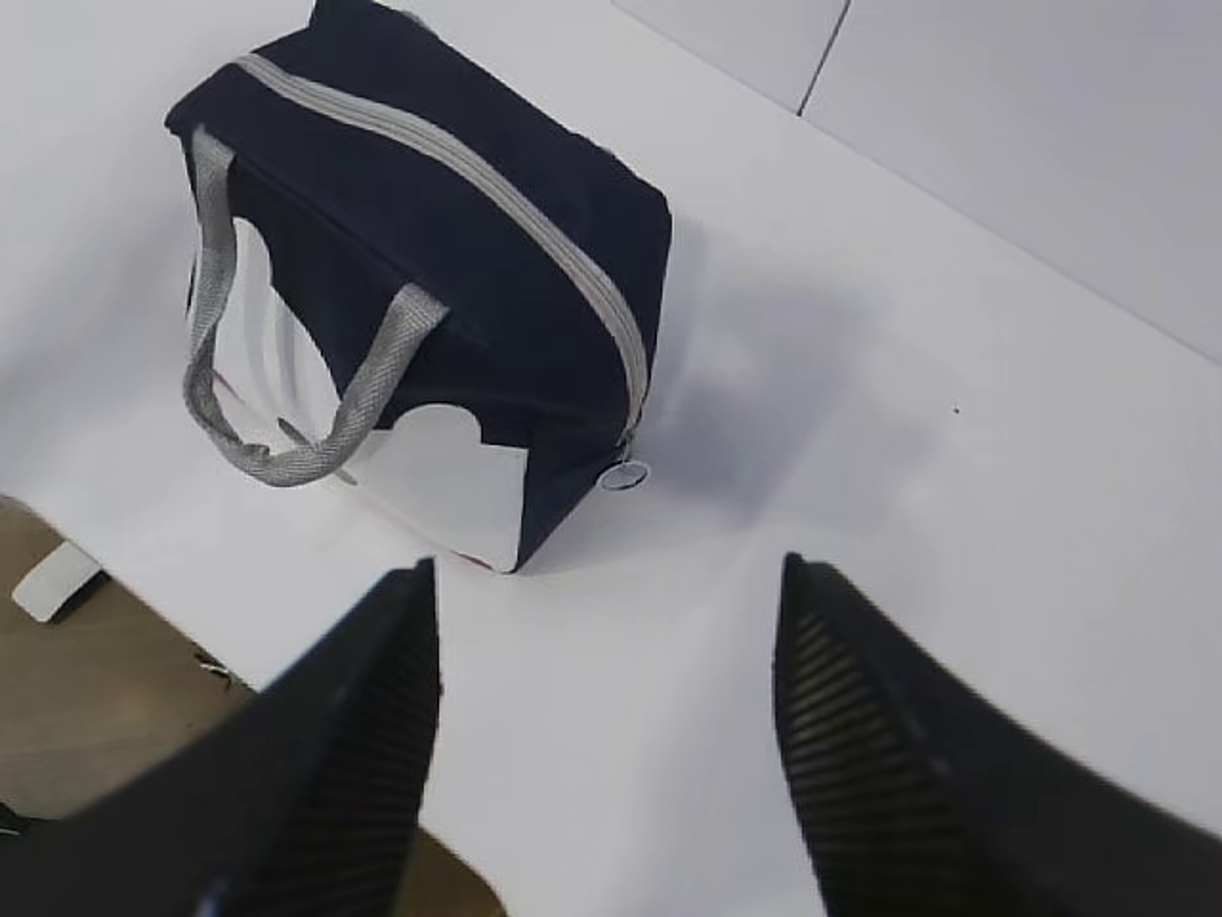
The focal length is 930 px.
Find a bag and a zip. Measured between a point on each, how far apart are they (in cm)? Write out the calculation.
Bag: pixel (430, 268), depth ≈ 34.9 cm
Zip: pixel (358, 113), depth ≈ 39.1 cm
Difference across the image ≈ 8.0 cm
Depth difference = 39.1 - 34.9 = 4.2 cm
Distance = sqrt(difference across the image^2 + depth difference^2) = sqrt(8.0^2 + 4.2^2) = 9.0 cm
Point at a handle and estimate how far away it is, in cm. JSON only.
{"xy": [413, 314], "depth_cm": 34.7}
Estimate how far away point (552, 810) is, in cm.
46.5
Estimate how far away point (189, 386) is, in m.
0.41
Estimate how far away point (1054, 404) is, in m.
0.65
